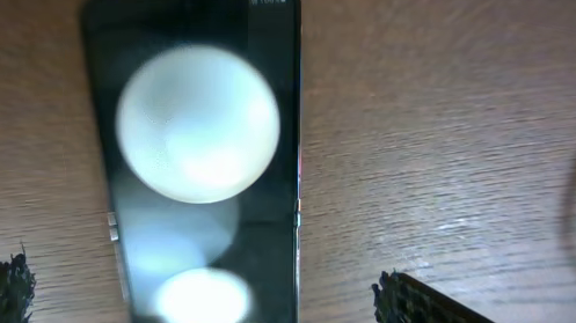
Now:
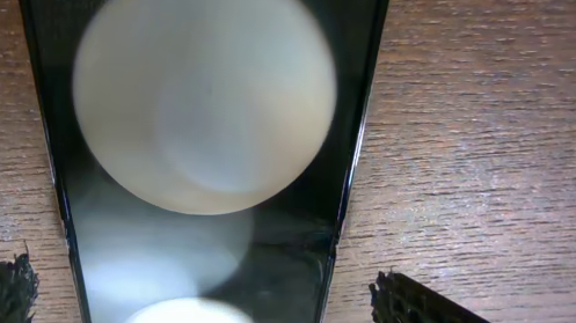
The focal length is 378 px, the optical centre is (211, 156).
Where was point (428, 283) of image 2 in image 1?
[374, 248]
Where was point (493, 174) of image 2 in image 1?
[399, 161]
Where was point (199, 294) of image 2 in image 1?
[207, 265]
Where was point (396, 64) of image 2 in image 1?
[318, 93]
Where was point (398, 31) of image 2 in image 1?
[314, 73]
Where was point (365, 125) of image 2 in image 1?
[303, 134]
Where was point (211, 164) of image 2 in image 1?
[206, 168]
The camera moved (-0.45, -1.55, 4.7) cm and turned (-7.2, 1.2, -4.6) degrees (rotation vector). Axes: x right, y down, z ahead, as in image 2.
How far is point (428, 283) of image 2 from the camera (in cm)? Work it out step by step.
Same point in image 1: (374, 248)
Lens distortion: small
With the camera's turn undone = (374, 248) rotated by (7.2, -1.2, 4.6) degrees = (355, 210)
Parallax in x = 355 − 428 = -73 px
Pixels from centre = 355 − 211 = 144 px
Depth = (focal length × move right − pixels from centre × move ahead) / parallax = (378 × (-0.45) − 144 × 4.7) / (-73) = (-170.1 − 676.8) / (-73) = -846.9 / (-73) = 11.6 cm
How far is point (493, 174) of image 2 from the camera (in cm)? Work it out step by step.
Same point in image 1: (399, 161)
Lens distortion: small
With the camera's turn undone = (399, 161) rotated by (7.2, -1.2, 4.6) degrees = (391, 128)
Parallax in x = 391 − 493 = -102 px
Pixels from centre = 391 − 211 = 180 px
Depth = (focal length × move right − pixels from centre × move ahead) / parallax = (378 × (-0.45) − 180 × 4.7) / (-102) = (-170.1 − 846) / (-102) = -1016.1 / (-102) = 10.0 cm
